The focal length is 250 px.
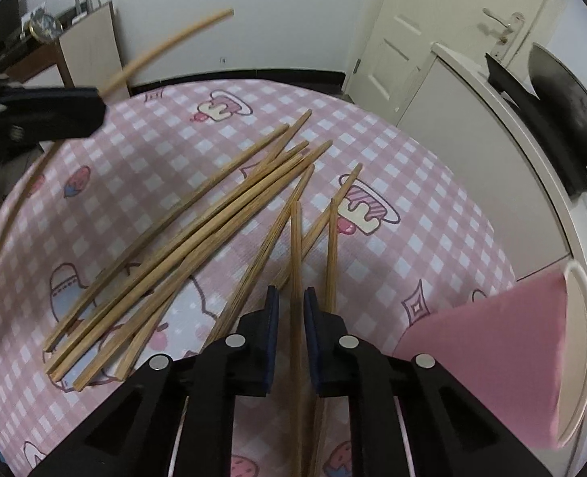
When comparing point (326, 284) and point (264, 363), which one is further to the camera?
point (326, 284)

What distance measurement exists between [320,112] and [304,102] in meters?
0.021

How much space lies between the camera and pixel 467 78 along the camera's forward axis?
10.05 inches

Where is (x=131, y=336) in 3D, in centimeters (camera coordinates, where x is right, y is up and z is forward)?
(-9.0, -5.6, 11.0)

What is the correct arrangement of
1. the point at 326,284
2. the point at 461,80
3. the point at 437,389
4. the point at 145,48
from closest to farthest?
the point at 437,389, the point at 326,284, the point at 461,80, the point at 145,48

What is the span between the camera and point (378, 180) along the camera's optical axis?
0.618ft

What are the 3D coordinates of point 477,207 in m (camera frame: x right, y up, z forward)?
(0.189, 0.031, 0.204)

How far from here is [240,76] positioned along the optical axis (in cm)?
124.6

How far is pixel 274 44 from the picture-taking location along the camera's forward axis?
3.614ft

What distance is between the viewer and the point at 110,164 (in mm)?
154

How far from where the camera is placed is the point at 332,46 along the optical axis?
1160mm

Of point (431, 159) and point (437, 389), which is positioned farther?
point (431, 159)

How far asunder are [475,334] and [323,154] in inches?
6.46

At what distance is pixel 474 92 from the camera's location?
0.843ft

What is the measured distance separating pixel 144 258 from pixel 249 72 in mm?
1502

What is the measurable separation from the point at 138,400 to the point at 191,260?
0.090 metres

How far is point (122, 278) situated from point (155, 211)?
0.160ft

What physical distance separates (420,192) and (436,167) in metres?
0.050

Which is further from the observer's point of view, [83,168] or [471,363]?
[83,168]

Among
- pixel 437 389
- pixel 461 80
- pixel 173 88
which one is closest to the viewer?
pixel 437 389

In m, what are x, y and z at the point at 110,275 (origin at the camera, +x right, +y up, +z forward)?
(-0.112, -0.024, 0.121)

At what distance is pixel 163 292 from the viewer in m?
0.120

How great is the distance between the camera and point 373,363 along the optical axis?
66 millimetres
